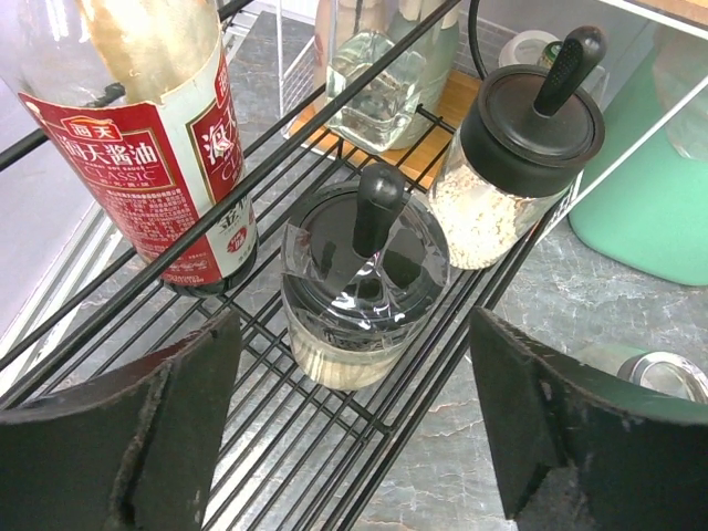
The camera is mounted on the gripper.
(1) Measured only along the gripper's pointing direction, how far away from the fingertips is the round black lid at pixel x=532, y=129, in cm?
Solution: 8.5
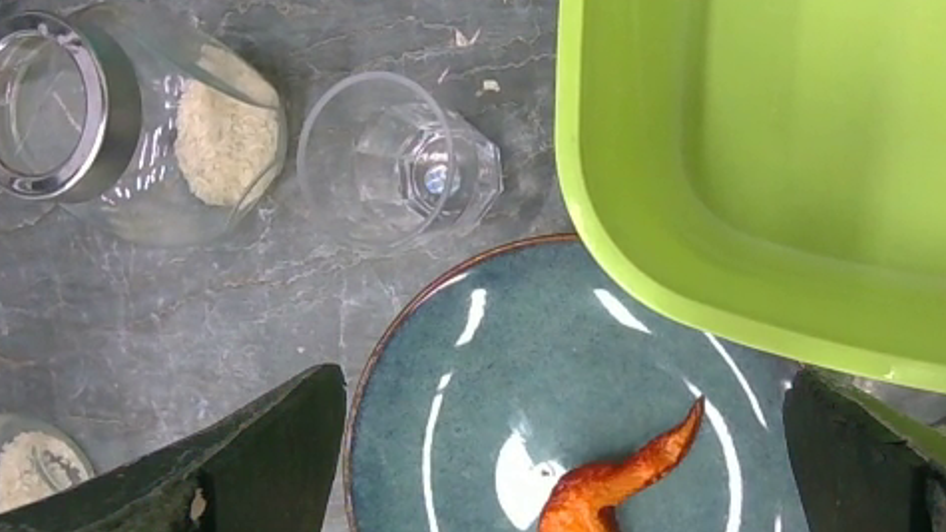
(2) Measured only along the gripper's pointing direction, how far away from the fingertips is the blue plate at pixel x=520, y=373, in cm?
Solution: 10.5
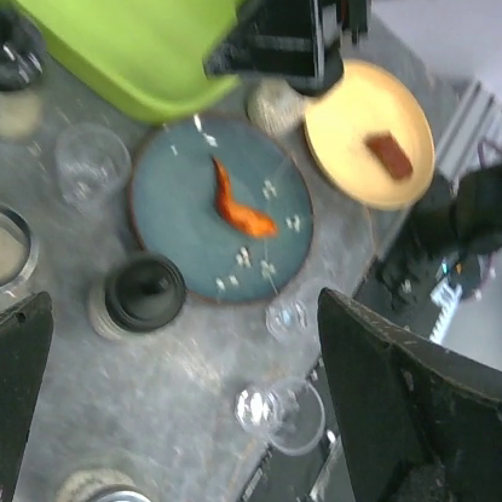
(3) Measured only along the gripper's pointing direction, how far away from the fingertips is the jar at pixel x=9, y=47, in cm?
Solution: 27.1
